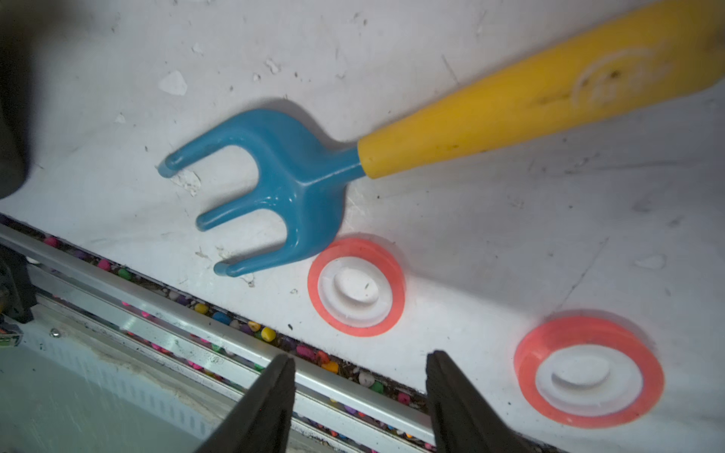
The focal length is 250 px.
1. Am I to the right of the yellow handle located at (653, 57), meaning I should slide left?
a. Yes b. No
b. No
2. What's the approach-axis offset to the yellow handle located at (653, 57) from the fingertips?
0.012 meters
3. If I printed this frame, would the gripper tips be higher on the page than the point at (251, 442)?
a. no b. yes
b. yes
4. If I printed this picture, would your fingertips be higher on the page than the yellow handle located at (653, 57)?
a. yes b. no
b. no
